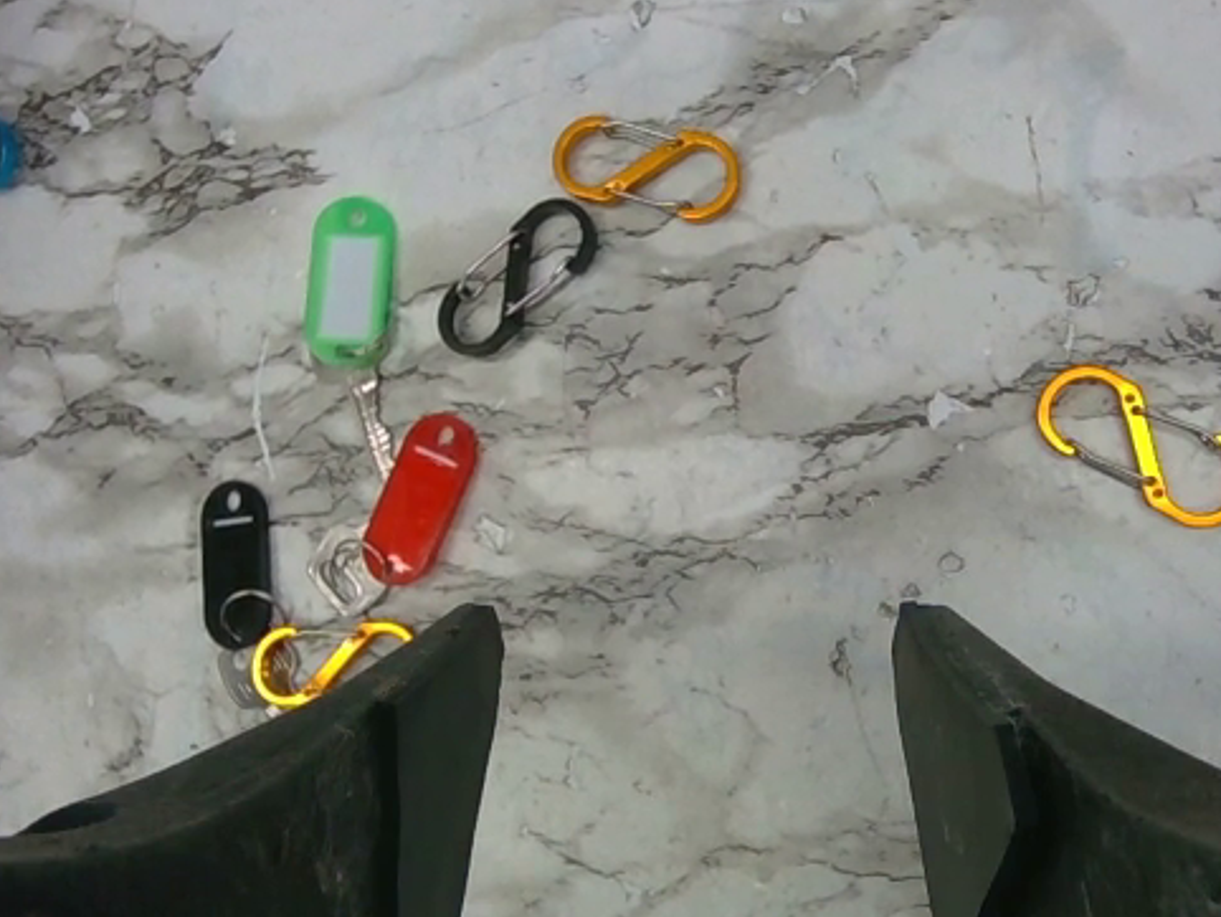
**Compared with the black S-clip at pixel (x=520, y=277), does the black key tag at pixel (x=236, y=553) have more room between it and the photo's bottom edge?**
no

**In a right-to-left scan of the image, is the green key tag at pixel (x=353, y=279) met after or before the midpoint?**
after

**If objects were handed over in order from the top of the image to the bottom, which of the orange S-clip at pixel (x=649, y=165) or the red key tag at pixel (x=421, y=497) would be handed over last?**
the red key tag

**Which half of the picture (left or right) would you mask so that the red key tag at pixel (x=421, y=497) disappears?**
left

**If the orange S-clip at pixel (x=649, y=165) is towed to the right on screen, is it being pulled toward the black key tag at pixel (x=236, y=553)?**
no

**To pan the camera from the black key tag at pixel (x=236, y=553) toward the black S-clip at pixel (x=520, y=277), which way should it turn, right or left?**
right

